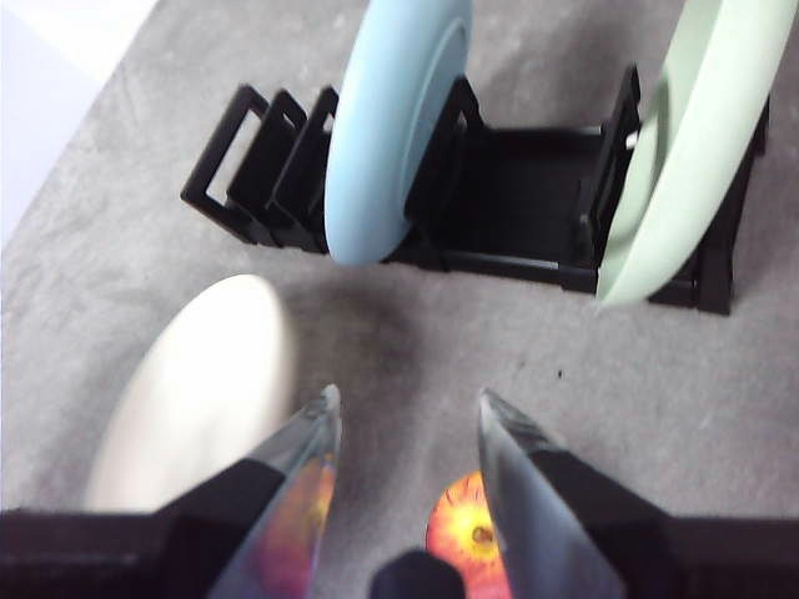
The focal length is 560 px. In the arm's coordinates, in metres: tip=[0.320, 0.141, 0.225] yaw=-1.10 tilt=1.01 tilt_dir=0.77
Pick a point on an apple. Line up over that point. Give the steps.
Apple: pixel (468, 530)
Where the gripper would land: (576, 547)
Error right in the image ≈ -0.039 m
Error up in the image ≈ 0.001 m
Image right, in the arm's axes = (cos(yaw), sin(yaw)) = (cos(-1.10), sin(-1.10)) = (0.454, -0.891)
Image up, in the arm's axes = (-sin(yaw), cos(yaw)) = (0.891, 0.454)
Move = error right × image right + error up × image up = -0.039 × (0.454, -0.891) + 0.001 × (0.891, 0.454) = (-0.017, 0.035) m
Target = tip + move = (0.320, 0.141) + (-0.017, 0.035) = (0.303, 0.176) m
Distance to move = √((-0.017)² + 0.035²) = 0.039 m
Lined up already (within 0.02 m)? 0.039 ≥ 0.02, so no
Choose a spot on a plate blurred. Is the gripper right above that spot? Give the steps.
Plate blurred: pixel (201, 388)
Where the gripper would land: (576, 547)
Error right in the image ≈ -0.242 m
Error up in the image ≈ 0.113 m
Image right, in the arm's axes = (cos(yaw), sin(yaw)) = (cos(-1.10), sin(-1.10)) = (0.454, -0.891)
Image up, in the arm's axes = (-sin(yaw), cos(yaw)) = (0.891, 0.454)
Move = error right × image right + error up × image up = -0.242 × (0.454, -0.891) + 0.113 × (0.891, 0.454) = (-0.009, 0.267) m
Target = tip + move = (0.320, 0.141) + (-0.009, 0.267) = (0.311, 0.408) m
Distance to move = √((-0.009)² + 0.267²) = 0.267 m
Lined up (within 0.02 m)? 0.267 ≥ 0.02, so no
